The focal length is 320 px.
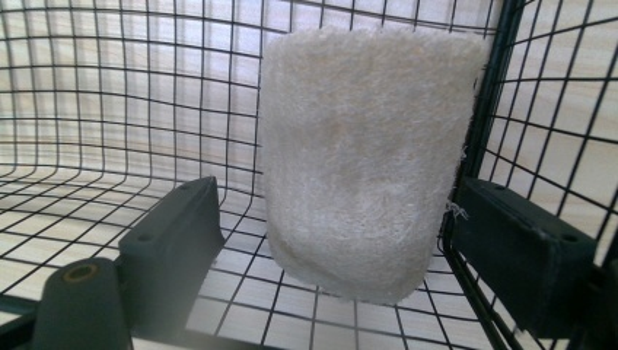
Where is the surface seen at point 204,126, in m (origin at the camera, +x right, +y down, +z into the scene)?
(-0.049, -0.023, 0.151)

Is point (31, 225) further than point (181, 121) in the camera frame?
Yes

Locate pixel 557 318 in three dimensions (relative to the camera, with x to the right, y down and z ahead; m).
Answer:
(0.049, 0.029, 0.062)

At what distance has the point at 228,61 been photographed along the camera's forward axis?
0.141 metres

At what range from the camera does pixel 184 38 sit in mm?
141

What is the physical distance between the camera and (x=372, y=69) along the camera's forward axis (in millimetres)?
71

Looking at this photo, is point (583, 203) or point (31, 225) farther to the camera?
point (31, 225)

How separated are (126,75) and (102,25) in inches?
0.92

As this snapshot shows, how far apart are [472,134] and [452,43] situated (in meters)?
0.071

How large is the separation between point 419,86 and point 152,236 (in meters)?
0.067

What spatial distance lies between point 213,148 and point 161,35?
55 mm

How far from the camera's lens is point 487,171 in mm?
138

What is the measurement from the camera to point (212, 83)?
0.145 meters

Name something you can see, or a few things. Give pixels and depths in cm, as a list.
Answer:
- cloth (365, 159): 8.1 cm

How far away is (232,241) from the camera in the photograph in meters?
0.166

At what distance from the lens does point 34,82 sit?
15.9 cm

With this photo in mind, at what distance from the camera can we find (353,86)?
0.073 metres
